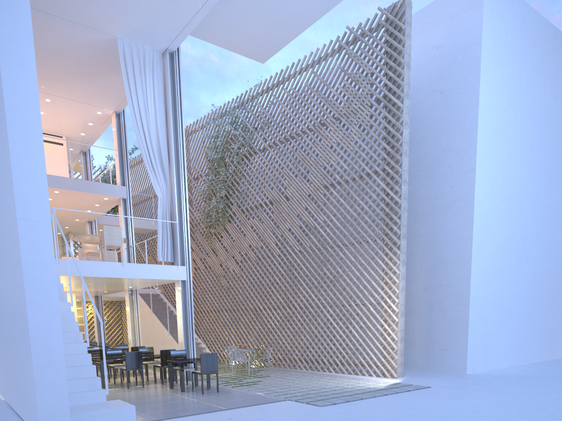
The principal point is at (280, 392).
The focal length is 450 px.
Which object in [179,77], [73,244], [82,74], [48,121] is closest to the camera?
[179,77]

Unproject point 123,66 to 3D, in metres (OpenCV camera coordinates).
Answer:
(-1.70, -3.50, 4.86)

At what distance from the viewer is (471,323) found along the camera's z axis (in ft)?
18.9

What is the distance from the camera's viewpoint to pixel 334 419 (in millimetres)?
3386

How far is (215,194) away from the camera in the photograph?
757 centimetres

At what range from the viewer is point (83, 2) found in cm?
426

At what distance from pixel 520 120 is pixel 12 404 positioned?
689cm

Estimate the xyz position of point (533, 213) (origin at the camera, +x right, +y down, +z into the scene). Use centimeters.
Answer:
(358, -253, 640)

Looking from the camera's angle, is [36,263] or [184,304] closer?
[36,263]

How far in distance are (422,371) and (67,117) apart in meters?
6.33

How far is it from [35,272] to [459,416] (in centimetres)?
308

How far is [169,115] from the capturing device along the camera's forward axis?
515 cm

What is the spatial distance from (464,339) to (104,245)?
4.48 meters

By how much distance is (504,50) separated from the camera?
5.50 meters

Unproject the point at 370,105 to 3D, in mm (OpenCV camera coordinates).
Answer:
(1051, -3359, 5291)

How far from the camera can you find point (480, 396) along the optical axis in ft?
13.9

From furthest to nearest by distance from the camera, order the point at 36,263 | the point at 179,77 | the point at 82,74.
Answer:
the point at 82,74
the point at 179,77
the point at 36,263

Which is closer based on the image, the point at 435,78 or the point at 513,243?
the point at 435,78

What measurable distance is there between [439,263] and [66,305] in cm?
454

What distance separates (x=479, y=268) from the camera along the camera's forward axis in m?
5.73

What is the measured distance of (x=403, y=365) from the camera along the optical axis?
5.62 meters

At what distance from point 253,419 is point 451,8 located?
5.71 meters

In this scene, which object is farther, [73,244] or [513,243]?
[73,244]
